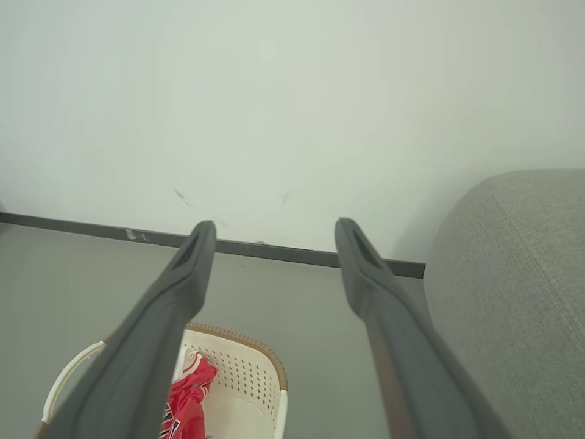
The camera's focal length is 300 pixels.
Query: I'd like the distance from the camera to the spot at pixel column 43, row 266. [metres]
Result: 0.729 metres
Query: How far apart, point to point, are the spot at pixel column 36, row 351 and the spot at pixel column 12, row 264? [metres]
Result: 0.351 metres
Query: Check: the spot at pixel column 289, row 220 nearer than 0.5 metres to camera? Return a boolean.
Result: false
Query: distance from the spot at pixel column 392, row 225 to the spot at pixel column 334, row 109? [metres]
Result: 0.259 metres
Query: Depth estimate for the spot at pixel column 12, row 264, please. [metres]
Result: 0.736 metres
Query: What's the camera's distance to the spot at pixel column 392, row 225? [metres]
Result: 0.631 metres
